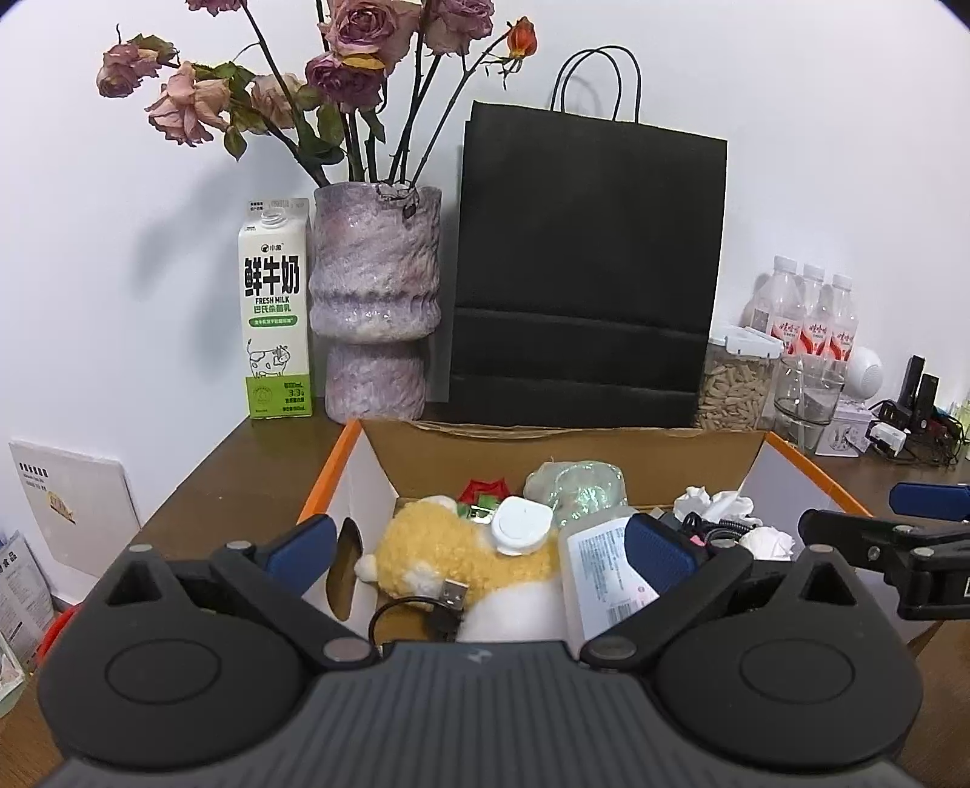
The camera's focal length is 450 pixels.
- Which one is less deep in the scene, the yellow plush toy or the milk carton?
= yellow plush toy
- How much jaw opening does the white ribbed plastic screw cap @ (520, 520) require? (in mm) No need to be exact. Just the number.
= 27
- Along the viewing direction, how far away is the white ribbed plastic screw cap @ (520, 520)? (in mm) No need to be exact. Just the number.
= 208
